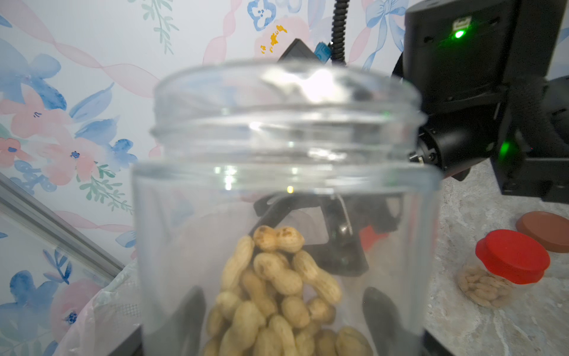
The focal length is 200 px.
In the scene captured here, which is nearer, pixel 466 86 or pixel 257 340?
pixel 257 340

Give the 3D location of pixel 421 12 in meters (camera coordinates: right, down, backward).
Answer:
(0.081, -0.090, -0.114)

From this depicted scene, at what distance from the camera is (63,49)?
345 millimetres

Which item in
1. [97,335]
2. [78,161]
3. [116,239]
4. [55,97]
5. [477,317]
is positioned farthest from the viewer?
[116,239]

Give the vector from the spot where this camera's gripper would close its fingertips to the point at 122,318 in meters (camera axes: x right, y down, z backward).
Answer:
(-0.175, 0.091, -0.124)

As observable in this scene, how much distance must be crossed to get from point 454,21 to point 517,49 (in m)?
0.036

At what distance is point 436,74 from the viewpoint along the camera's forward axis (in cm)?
12.3

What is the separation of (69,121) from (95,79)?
3.83 inches

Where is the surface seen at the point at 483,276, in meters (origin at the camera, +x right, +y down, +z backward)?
(0.340, 0.148, -0.332)

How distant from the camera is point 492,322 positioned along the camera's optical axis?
0.334 m

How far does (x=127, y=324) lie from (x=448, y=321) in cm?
48.7

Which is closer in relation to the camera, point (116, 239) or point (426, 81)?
point (426, 81)

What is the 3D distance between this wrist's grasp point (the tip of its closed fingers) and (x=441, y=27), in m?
0.159

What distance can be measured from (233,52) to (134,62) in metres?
0.195

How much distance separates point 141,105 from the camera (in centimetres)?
42.6

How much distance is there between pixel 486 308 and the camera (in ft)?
1.141

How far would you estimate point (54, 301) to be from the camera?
40.8 cm

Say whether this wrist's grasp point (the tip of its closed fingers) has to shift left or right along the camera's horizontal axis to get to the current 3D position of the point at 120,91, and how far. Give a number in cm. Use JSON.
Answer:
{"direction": "left", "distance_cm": 32.4}

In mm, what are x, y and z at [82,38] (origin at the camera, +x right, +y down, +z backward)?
(-347, -234, -348)

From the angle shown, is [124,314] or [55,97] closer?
[124,314]

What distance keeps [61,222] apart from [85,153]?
7.00 inches

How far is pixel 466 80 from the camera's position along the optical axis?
4.72 inches

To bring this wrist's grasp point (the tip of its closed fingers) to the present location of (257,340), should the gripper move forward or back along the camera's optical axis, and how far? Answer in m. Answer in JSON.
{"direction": "back", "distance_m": 0.035}

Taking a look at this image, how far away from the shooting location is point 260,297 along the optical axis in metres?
0.104

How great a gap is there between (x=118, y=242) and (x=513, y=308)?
88.3cm

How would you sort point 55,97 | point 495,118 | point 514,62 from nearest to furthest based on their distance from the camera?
point 514,62 → point 495,118 → point 55,97

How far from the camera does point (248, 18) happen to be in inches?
16.72
